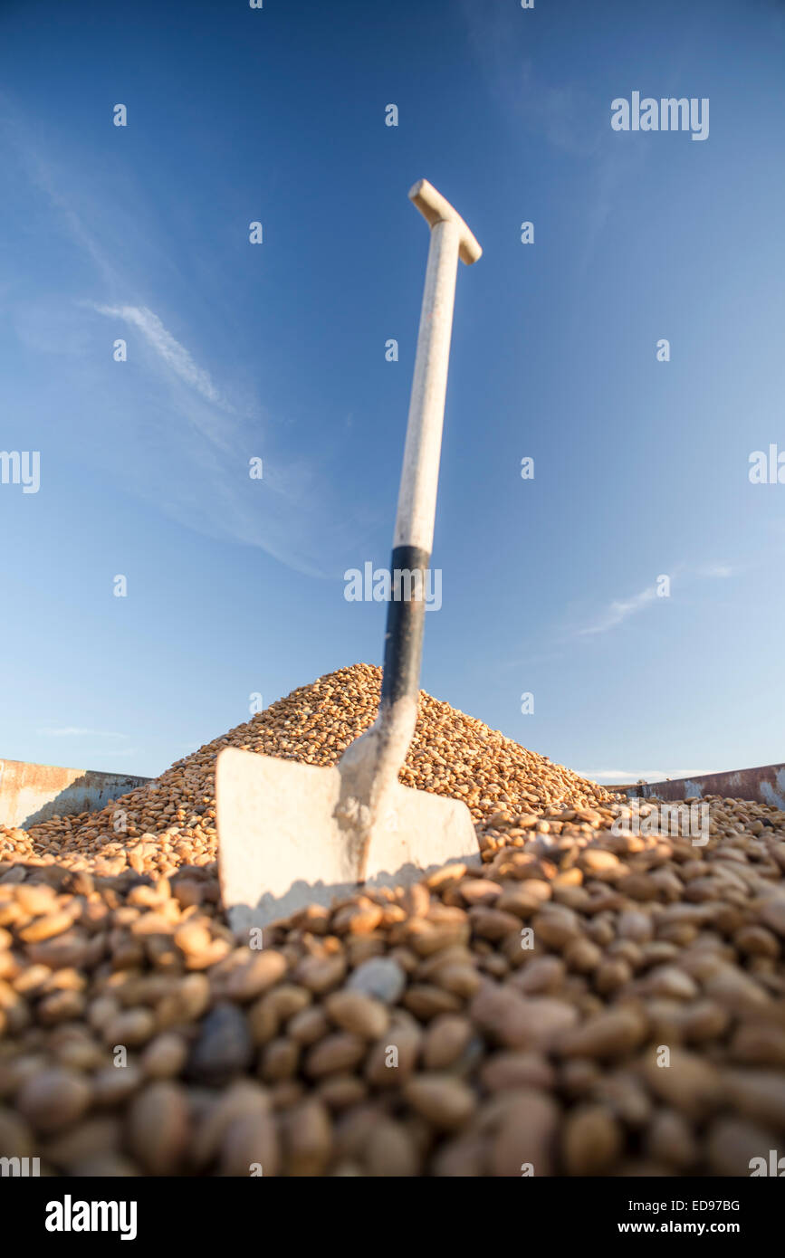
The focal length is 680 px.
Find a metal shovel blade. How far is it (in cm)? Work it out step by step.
Pixel: (313, 841)
Endpoints: (218, 833), (474, 838)
Span in pixels = sqrt((474 - 218)**2 + (838 - 833)**2) = 256 px
True span ~ 30.9 cm
Depth = focal length * true span / span in pixels = 680 * 30.9 / 256 = 82.1 cm
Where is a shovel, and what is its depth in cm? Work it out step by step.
Pixel: (360, 795)
Endpoints: (310, 902), (467, 229)
Span in pixels = sqrt((467 - 310)**2 + (902 - 229)**2) = 691 px
True span ~ 88.5 cm
Depth = focal length * true span / span in pixels = 680 * 88.5 / 691 = 87.1 cm
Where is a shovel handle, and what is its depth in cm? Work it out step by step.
Pixel: (422, 447)
Endpoints: (384, 715), (440, 194)
Span in pixels = sqrt((440 - 384)**2 + (715 - 194)**2) = 524 px
True span ~ 71.8 cm
Depth = focal length * true span / span in pixels = 680 * 71.8 / 524 = 93.2 cm
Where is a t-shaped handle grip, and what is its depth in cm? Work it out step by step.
Pixel: (445, 214)
Endpoints: (416, 184), (478, 257)
Span in pixels = sqrt((478 - 416)**2 + (257 - 184)**2) = 96 px
True span ~ 14.6 cm
Depth = focal length * true span / span in pixels = 680 * 14.6 / 96 = 103.4 cm
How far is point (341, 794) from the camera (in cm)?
87.0
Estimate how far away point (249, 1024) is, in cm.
50.4
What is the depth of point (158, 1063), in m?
0.471
